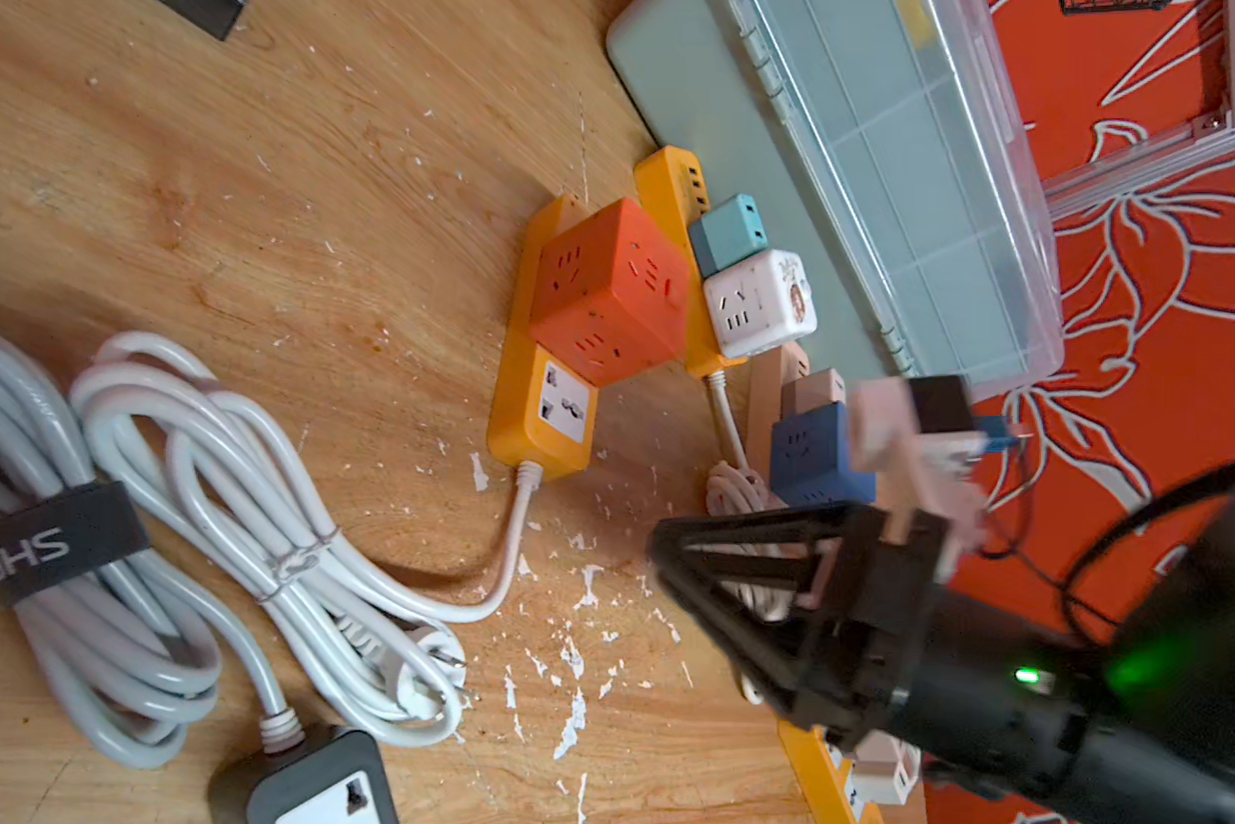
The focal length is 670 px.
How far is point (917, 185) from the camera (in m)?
0.48
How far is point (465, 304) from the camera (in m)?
0.36
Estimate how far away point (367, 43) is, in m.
0.34
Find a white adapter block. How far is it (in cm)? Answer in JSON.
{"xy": [758, 296], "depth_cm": 45.6}
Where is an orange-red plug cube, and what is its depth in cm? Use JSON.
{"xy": [618, 284], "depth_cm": 31.8}
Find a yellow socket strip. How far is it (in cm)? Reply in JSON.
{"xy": [545, 400], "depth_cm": 34.9}
